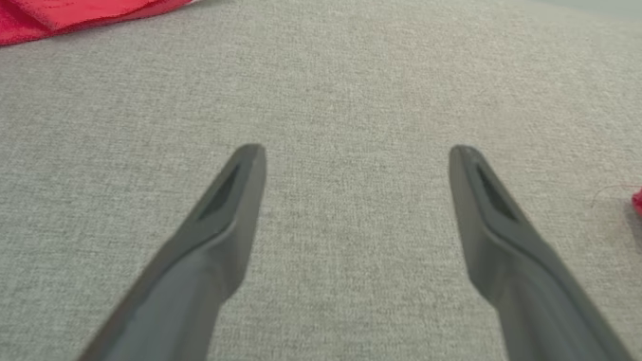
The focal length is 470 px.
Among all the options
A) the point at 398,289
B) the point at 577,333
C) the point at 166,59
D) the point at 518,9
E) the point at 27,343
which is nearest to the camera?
the point at 577,333

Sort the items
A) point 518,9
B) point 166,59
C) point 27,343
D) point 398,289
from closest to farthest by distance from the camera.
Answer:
point 27,343 → point 398,289 → point 166,59 → point 518,9

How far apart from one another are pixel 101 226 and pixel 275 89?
10.5 centimetres

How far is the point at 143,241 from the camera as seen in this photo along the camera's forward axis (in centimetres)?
17.2

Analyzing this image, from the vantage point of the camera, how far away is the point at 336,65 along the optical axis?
0.258 metres

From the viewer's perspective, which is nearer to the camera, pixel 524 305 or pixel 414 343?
pixel 524 305

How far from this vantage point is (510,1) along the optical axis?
14.66 inches

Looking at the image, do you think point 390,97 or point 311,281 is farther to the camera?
point 390,97

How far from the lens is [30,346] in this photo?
0.478 ft

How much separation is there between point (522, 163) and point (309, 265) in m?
0.121

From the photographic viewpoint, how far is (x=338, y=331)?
0.162 m

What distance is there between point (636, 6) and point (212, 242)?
99.4 centimetres

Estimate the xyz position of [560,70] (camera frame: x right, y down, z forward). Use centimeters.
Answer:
(15.9, -7.3, 29.5)

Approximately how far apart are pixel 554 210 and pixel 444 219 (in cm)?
5.5

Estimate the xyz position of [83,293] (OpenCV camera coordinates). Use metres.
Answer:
(-0.077, 0.037, 0.157)

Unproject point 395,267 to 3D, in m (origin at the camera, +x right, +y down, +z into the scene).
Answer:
(0.029, 0.033, 0.179)

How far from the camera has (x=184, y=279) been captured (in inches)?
3.04

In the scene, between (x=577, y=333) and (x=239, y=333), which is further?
(x=239, y=333)

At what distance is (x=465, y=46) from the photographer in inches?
11.66

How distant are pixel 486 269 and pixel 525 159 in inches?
6.39

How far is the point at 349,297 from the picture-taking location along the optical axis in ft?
0.556

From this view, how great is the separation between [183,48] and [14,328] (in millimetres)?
156

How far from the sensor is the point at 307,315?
163 millimetres
